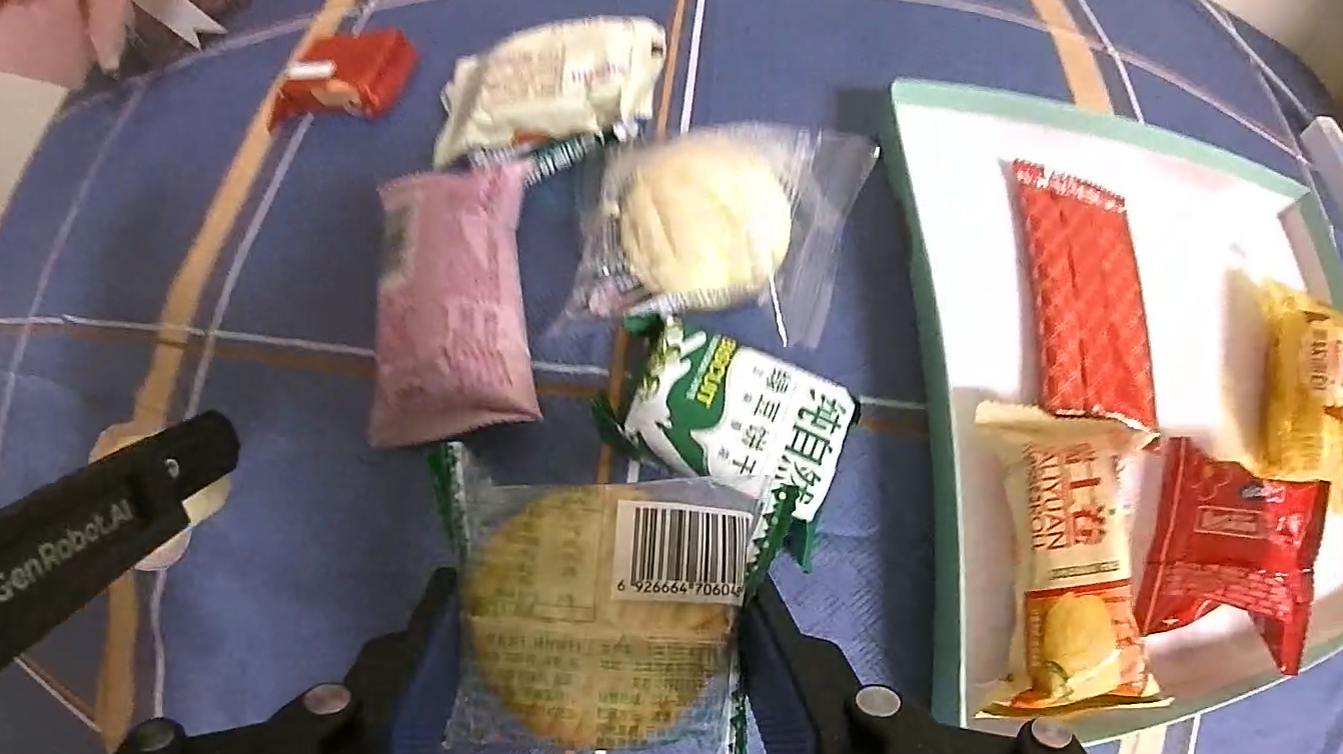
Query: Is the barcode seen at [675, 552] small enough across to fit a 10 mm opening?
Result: No
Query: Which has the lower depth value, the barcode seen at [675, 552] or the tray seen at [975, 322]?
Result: barcode
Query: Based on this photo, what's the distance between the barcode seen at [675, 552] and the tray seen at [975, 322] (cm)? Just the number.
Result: 15.5
